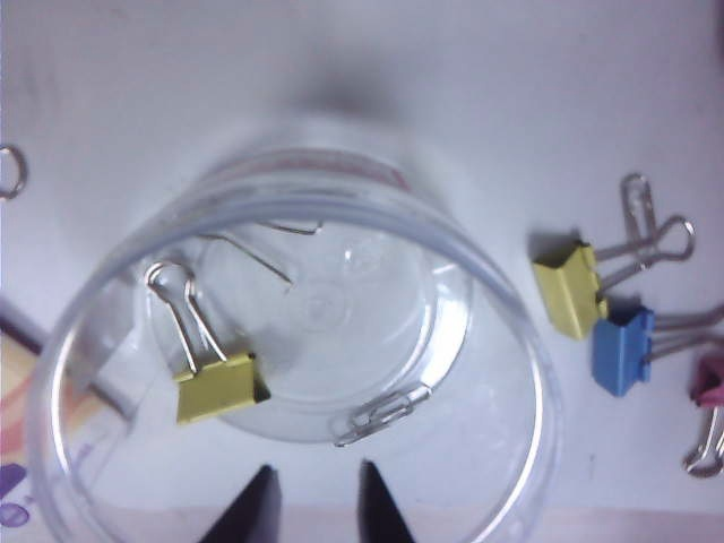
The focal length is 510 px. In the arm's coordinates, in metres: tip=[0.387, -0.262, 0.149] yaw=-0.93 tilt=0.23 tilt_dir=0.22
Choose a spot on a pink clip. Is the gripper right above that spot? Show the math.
Pink clip: at (705, 390)
Going straight down, the gripper lands at: (322, 333)
Error right in the picture ≈ 0.126 m
Error up in the picture ≈ -0.022 m
Picture right, in the arm's axes = (cos(yaw), sin(yaw)) = (cos(-0.93), sin(-0.93)) = (0.598, -0.802)
Picture up, in the arm's axes = (-sin(yaw), cos(yaw)) = (0.802, 0.598)
Move = error right · picture right + error up · picture up = 0.126 · (0.598, -0.802) + (-0.022) · (0.802, 0.598) = (0.058, -0.114) m
Goal = tip + move = (0.387, -0.262) + (0.058, -0.114) = (0.445, -0.376) m
Length of the move = √(0.058² + (-0.114)²) = 0.128 m
Lined up (within 0.02 m)? 0.128 ≥ 0.02, so no
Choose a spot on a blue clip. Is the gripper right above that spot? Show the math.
Blue clip: at (622, 338)
Going straight down, the gripper lands at: (322, 333)
Error right in the picture ≈ 0.090 m
Error up in the picture ≈ 0.002 m
Picture right, in the arm's axes = (cos(yaw), sin(yaw)) = (cos(-0.93), sin(-0.93)) = (0.598, -0.802)
Picture up, in the arm's axes = (-sin(yaw), cos(yaw)) = (0.802, 0.598)
Move = error right · picture right + error up · picture up = 0.090 · (0.598, -0.802) + 0.002 · (0.802, 0.598) = (0.055, -0.071) m
Goal = tip + move = (0.387, -0.262) + (0.055, -0.071) = (0.442, -0.333) m
Length of the move = √(0.055² + (-0.071)²) = 0.090 m
Lined up (within 0.02 m)? 0.090 ≥ 0.02, so no
